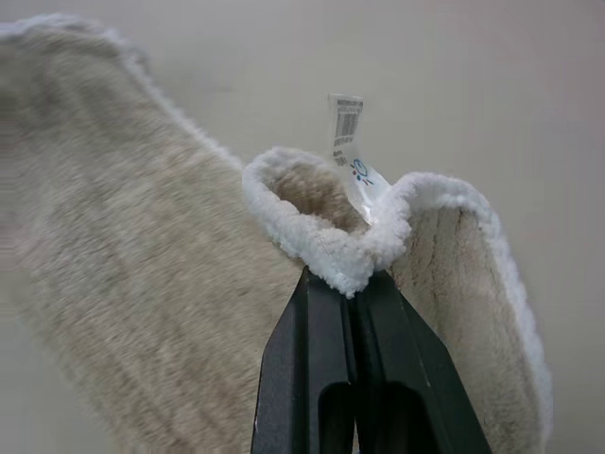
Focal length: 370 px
Say the depth of point (147, 84). Answer in cm.
approx. 22.8 centimetres

Say the depth of point (433, 357). Answer in cm.
approx. 6.4 centimetres

Say the depth of point (389, 338). Answer in cm.
approx. 6.5 centimetres

